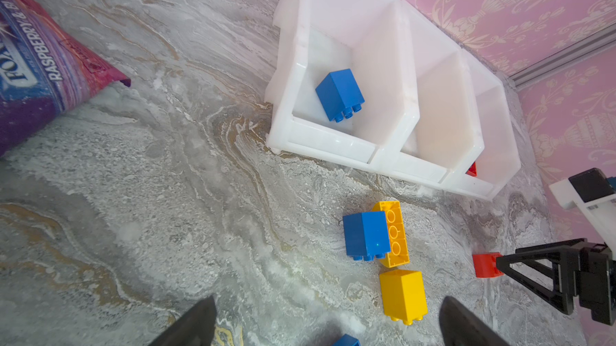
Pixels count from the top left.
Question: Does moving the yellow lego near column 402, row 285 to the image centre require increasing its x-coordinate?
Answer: no

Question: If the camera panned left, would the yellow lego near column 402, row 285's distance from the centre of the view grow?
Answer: yes

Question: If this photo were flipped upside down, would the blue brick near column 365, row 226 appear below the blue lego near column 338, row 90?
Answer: no

